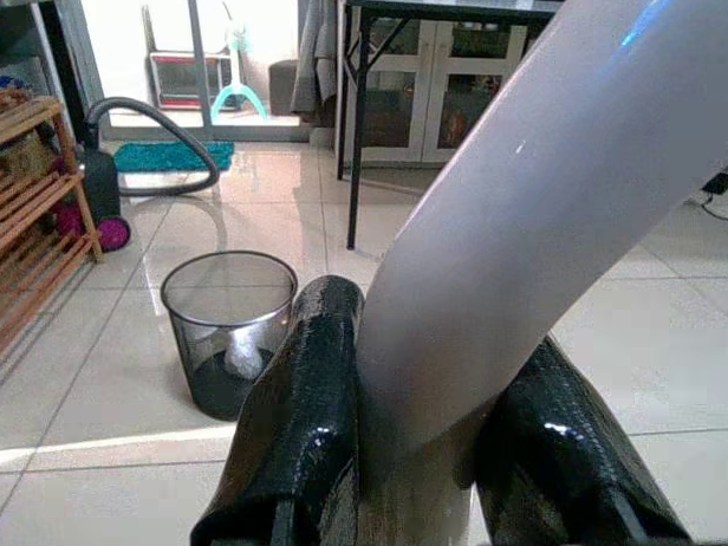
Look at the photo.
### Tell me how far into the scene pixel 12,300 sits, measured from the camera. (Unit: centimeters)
106.7 cm

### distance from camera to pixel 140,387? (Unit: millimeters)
910 mm

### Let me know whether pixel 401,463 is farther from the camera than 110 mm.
no

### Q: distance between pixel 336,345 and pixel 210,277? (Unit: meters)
0.883 m

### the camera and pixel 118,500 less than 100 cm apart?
yes

